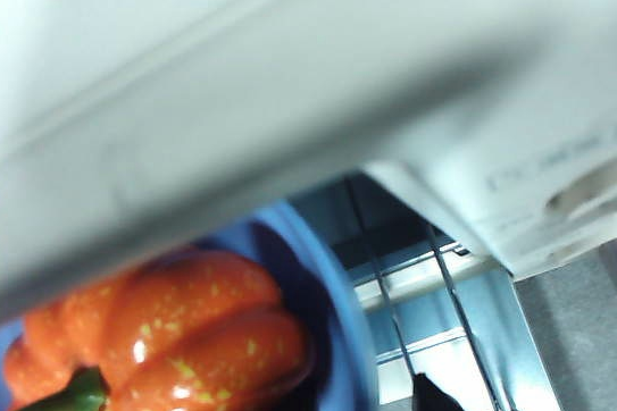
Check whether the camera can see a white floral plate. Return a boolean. False
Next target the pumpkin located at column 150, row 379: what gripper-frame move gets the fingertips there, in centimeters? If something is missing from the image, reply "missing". 4.6 left, 1.1 up and 1.0 back
